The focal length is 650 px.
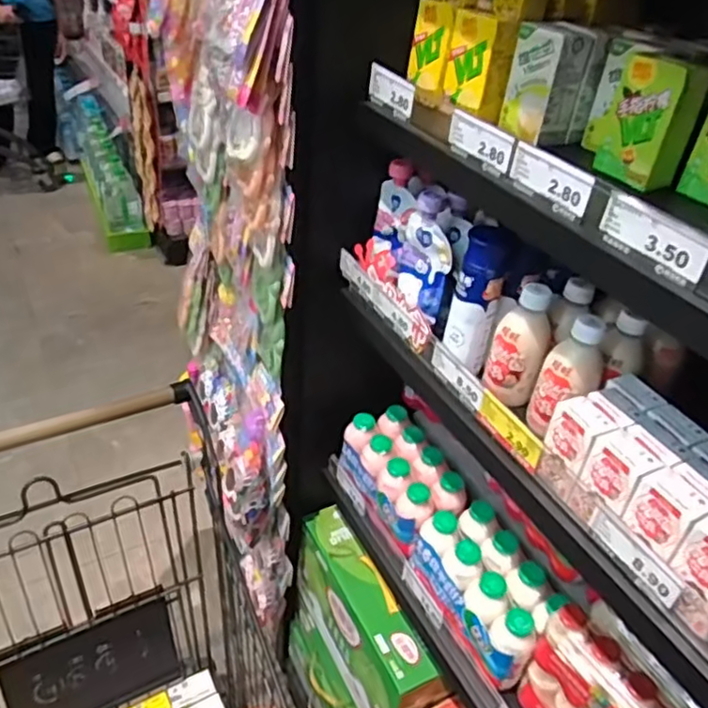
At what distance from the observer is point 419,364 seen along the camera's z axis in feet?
2.512

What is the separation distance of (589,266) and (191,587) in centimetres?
74.9

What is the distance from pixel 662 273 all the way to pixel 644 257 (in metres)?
0.018

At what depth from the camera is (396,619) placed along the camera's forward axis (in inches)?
40.25

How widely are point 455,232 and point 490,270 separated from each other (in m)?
0.112

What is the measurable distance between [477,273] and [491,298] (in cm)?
3.4

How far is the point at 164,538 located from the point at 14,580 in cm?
19.0

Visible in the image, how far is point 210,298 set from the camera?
1.187m

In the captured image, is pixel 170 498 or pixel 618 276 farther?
pixel 170 498

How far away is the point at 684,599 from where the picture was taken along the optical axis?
51.0 centimetres

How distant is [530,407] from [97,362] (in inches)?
81.72

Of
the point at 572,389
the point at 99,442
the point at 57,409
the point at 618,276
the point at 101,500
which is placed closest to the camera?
the point at 618,276

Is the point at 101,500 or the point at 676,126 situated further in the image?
the point at 101,500

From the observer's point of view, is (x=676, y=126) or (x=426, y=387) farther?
(x=426, y=387)

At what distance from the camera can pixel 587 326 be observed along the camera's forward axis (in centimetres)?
62.3

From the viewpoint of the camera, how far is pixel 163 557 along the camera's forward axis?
3.014 feet

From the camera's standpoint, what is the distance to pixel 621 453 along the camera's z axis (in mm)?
549

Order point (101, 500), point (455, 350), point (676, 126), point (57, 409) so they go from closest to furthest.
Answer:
point (676, 126)
point (455, 350)
point (101, 500)
point (57, 409)

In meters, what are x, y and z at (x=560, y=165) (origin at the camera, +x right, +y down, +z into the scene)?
(0.167, -0.152, 0.523)

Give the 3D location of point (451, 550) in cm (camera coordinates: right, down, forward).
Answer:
(12.7, 25.7, 84.3)

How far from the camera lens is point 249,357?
1.072m

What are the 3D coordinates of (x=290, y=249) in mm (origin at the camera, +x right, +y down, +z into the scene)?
(-81, -134, 824)

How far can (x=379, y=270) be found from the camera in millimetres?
818
